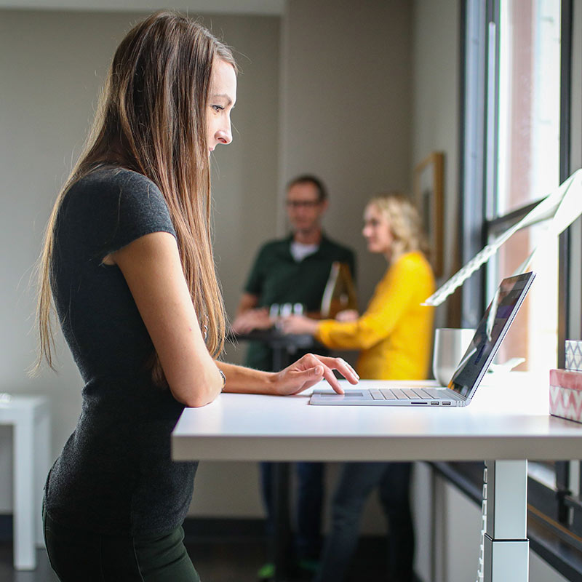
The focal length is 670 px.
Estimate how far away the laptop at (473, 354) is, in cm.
111.3
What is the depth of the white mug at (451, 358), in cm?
140.9
